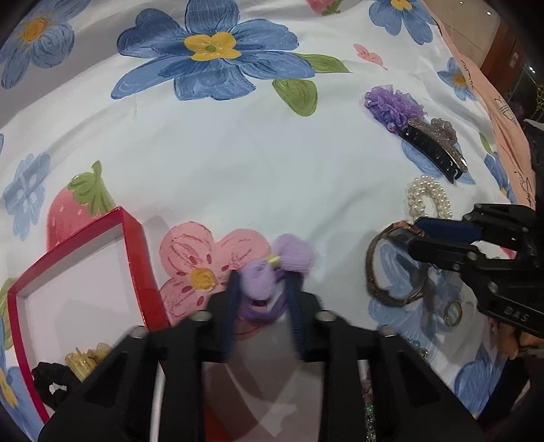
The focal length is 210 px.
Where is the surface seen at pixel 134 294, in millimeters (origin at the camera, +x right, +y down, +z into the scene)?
(-84, 47, 114)

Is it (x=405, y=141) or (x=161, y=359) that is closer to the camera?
(x=161, y=359)

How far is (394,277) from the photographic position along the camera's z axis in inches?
4.97

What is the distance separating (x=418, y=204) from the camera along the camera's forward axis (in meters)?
0.148

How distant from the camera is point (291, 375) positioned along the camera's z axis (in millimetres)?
101

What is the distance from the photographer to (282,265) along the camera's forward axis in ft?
0.397

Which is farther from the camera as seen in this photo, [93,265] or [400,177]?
[400,177]

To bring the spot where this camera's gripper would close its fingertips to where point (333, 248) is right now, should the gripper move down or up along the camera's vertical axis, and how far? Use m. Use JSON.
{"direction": "up", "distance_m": 0.018}

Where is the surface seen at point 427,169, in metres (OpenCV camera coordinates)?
(0.179, -0.058, 0.168)

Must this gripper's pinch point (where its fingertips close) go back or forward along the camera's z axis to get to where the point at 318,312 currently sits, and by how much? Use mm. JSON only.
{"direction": "back", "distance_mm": 47}

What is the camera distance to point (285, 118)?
17.0cm

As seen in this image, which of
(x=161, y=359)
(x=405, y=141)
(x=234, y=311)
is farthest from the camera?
(x=405, y=141)

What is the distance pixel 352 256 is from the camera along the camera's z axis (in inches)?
5.13

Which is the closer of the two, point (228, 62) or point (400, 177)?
point (400, 177)

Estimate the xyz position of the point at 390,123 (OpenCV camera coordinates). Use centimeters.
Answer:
(14.9, -11.6, 19.0)

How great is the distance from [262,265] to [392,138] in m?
0.196

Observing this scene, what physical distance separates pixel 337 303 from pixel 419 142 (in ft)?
0.680

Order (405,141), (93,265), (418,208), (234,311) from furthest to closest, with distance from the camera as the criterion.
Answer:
(405,141)
(418,208)
(93,265)
(234,311)

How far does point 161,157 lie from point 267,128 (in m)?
0.090

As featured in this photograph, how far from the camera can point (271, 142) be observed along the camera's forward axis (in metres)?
0.159

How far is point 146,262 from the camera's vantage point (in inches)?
4.65

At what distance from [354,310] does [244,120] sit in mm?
168

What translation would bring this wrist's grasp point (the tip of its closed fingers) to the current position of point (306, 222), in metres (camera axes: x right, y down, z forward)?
(0.029, -0.036, 0.006)

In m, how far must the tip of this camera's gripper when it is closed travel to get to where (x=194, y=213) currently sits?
0.061

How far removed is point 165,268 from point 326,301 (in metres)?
0.104

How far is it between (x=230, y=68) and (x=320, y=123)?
13.4 centimetres

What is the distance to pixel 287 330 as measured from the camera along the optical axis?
0.369 feet
